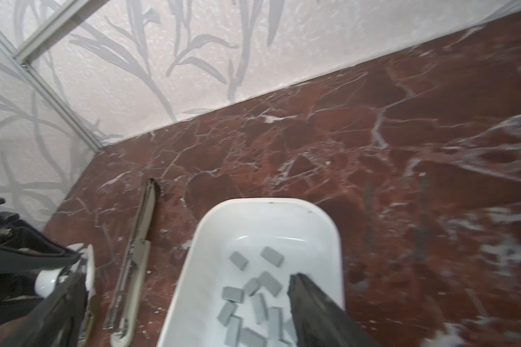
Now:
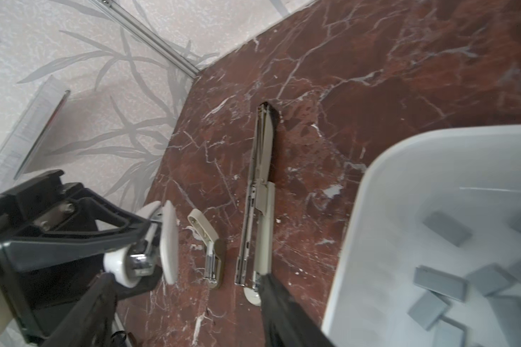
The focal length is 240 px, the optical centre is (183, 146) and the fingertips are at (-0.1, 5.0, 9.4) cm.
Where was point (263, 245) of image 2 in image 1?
[134, 293]
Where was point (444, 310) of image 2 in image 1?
[233, 310]
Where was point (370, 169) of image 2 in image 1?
[201, 221]
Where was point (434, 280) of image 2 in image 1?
[230, 293]
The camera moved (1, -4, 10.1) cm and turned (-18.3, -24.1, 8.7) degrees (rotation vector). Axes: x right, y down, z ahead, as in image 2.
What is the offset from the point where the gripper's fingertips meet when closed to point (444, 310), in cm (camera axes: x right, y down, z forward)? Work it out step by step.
Same point in image 1: (233, 310)
Lens distortion: small
Corrected for the turn = (233, 310) rotated by (18.3, 24.1, -8.7) degrees = (360, 218)
Shift in y = 218 - 310 = -92 px
Pixels from centre = 218 - 146 = 72 px
Depth = (focal length * move down - pixels from centre * move ahead) / shift = (240 * (-4) - 72 * 10.1) / (-92) = (-960 - 727.2) / (-92) = -1687.2 / (-92) = 18.3 cm
Right of the camera ~ 20.0 cm
Down from the camera ~ 11.6 cm
Offset = (right, down, depth) - fingertips = (20.0, 11.6, 18.3) - (-0.1, 5.0, 9.4) = (20.1, 6.6, 8.9) cm
Between the fingers? no
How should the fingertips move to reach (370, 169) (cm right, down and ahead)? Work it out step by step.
Same point in image 1: (201, 221)
Lens distortion: small
Corrected for the turn = (201, 221) rotated by (18.3, 24.1, -8.7) degrees = (316, 134)
Shift in x = 316 - 370 = -54 px
Pixels from centre = 316 - 183 = 133 px
Depth = (focal length * move right - pixels from centre * move ahead) / shift = (240 * 1 - 133 * 10.1) / (-54) = (240 - 1343.3) / (-54) = -1103.3 / (-54) = 20.4 cm
Right of the camera ~ 15.9 cm
Down from the camera ~ 1.8 cm
Offset = (right, down, depth) - fingertips = (15.9, 1.8, 20.4) - (-0.1, 5.0, 9.4) = (16.0, -3.2, 11.0) cm
Between the fingers? no
